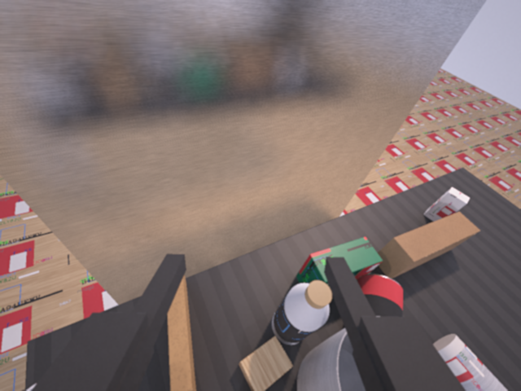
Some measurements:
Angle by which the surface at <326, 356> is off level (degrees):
89°
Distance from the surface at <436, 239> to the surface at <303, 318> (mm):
341 mm
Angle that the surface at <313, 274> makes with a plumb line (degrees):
0°
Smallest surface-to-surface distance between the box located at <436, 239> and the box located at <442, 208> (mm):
32 mm
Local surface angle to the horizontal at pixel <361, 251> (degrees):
0°
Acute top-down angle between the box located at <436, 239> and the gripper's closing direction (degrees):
24°
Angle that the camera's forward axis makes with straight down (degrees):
42°
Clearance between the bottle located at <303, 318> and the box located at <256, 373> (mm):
7 mm
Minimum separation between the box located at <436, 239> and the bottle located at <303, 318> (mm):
203 mm
